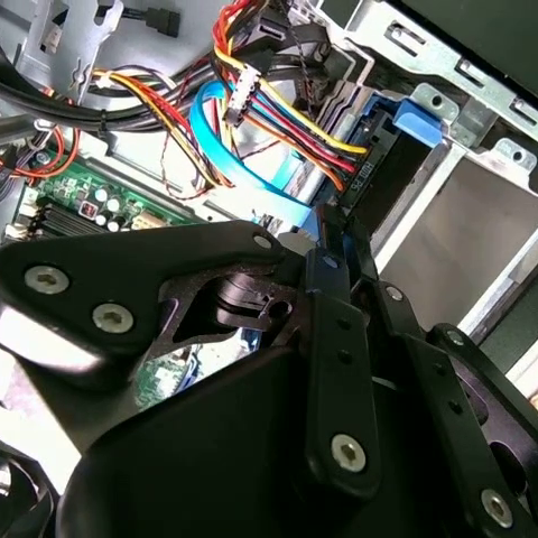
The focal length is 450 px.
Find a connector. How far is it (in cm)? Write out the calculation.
Position in the image: (161, 19)
Endpoints: (145, 16), (180, 26)
Apparent size = √((180 - 145)² + (26 - 16)²) = 36 px
Actual size ≈ 2.1 cm
Distance = focal length × actual size / apparent size = 450 × 2.1 / 36 = 26.2 cm
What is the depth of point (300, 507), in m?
0.06
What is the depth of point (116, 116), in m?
0.24
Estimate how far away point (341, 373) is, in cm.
8.0
